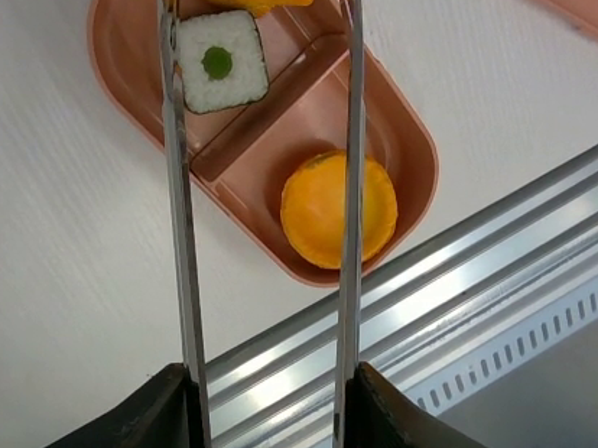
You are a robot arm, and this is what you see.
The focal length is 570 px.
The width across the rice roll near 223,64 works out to 3.8 cm.
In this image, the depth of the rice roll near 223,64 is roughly 26.0 cm.
